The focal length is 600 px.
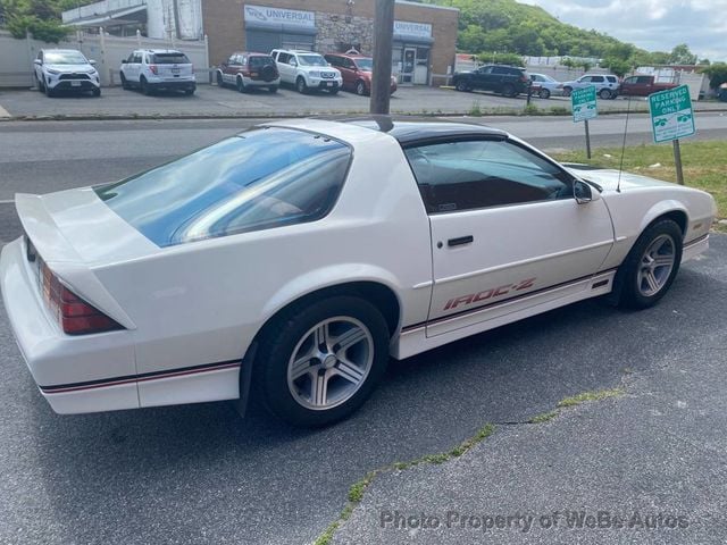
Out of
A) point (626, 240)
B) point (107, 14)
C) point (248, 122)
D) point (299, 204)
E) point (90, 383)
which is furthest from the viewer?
point (107, 14)

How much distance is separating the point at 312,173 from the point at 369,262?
0.54 meters

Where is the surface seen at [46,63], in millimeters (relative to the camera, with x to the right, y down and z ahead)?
(-11142, -7355, 21078)

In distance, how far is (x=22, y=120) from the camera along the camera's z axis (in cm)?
1557

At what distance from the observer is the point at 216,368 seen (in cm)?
266

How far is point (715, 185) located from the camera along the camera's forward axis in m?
9.41

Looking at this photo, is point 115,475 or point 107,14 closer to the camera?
point 115,475

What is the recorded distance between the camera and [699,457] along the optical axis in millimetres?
2852

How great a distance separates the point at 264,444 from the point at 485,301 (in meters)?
1.51

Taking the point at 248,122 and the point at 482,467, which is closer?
the point at 482,467

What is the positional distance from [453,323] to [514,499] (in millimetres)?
1133

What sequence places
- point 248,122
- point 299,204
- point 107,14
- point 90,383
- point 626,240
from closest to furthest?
point 90,383 → point 299,204 → point 626,240 → point 248,122 → point 107,14

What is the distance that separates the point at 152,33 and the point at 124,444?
135ft

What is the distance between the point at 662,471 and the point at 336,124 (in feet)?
8.23

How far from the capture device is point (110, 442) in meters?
2.85

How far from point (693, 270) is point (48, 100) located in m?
20.9

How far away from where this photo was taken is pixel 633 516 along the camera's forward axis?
246 cm

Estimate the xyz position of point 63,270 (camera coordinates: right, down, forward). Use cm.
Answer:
(-120, -1, 241)

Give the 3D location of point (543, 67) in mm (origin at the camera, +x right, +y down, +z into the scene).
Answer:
(14126, -16087, 47125)

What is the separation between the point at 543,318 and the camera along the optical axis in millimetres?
4375

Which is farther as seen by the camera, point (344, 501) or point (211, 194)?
point (211, 194)

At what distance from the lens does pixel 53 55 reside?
21.8m

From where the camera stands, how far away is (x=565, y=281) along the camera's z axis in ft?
13.0
